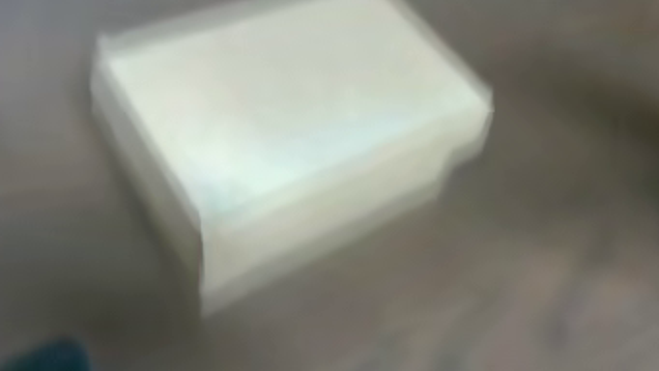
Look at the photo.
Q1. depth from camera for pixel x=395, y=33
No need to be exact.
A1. 40cm

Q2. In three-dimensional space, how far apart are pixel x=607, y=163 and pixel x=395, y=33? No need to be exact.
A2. 23cm

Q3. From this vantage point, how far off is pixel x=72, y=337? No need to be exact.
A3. 37cm

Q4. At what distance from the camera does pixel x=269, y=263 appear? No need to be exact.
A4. 40cm

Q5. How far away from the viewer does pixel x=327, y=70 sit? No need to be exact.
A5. 37cm

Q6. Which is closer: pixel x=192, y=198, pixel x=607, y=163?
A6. Pixel x=192, y=198

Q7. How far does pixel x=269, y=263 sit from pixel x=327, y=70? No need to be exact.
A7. 13cm

